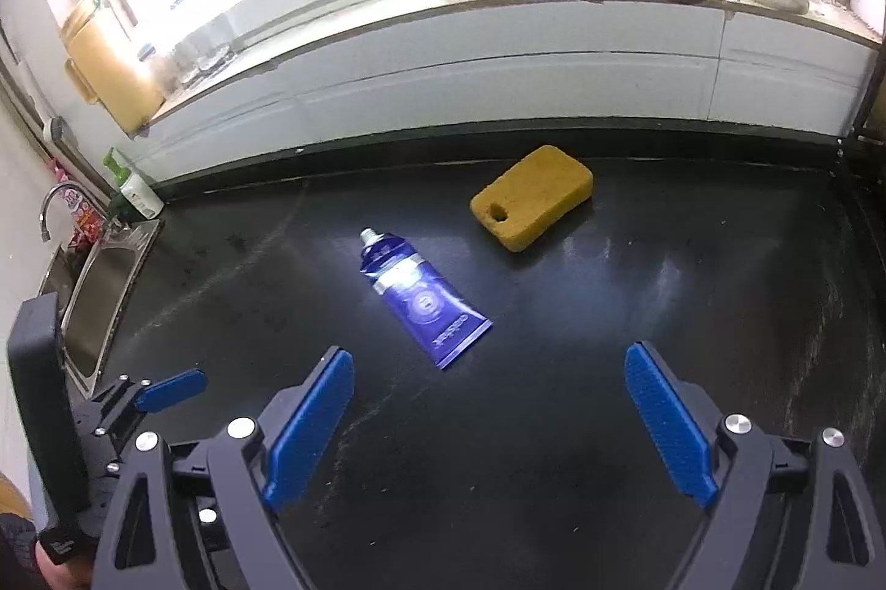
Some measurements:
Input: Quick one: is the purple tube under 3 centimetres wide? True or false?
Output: False.
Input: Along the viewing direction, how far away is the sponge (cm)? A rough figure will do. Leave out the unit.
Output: 33
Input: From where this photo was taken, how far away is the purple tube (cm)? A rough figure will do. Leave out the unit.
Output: 30
